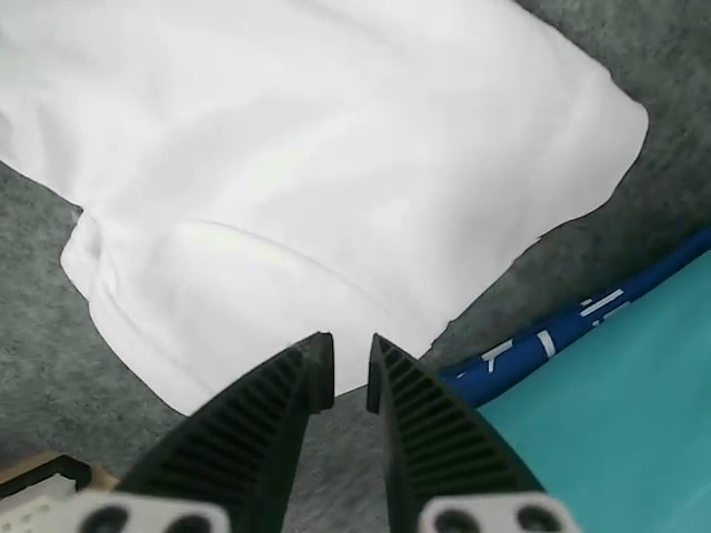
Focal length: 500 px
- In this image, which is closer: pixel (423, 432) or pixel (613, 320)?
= pixel (423, 432)
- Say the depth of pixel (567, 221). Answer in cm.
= 21.2
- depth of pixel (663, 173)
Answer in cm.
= 20.7
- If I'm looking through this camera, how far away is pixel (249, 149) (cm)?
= 19.5
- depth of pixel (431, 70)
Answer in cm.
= 18.9
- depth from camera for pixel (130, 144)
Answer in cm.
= 19.2
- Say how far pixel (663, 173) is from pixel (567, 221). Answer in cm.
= 4.3
